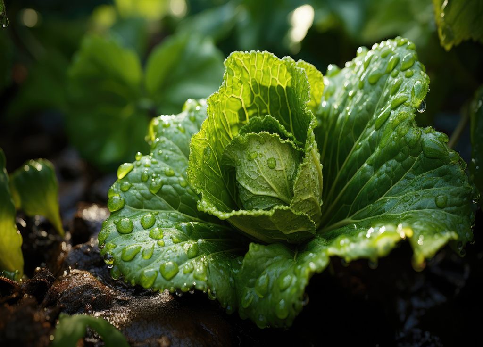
the green cabbage head_width - 8.9 cm.
longest extent of the blurred green leaf at column 106, row 102 - 15.2 cm.
closer: the leafy green vegetable at column 226, row 177 or the blurred green leaf at column 106, row 102 - The leafy green vegetable.
